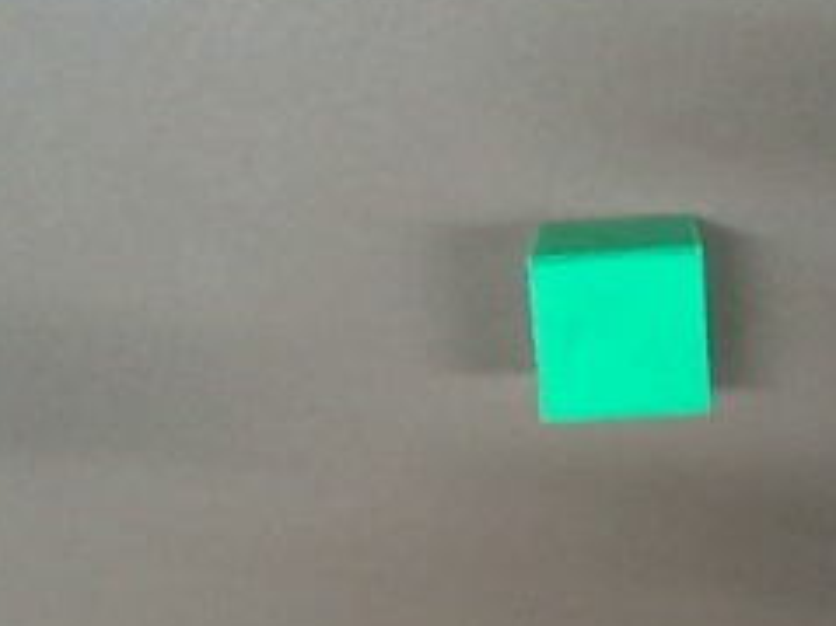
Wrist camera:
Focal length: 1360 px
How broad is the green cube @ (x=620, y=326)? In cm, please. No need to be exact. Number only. 3
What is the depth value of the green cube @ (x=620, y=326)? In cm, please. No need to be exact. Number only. 26
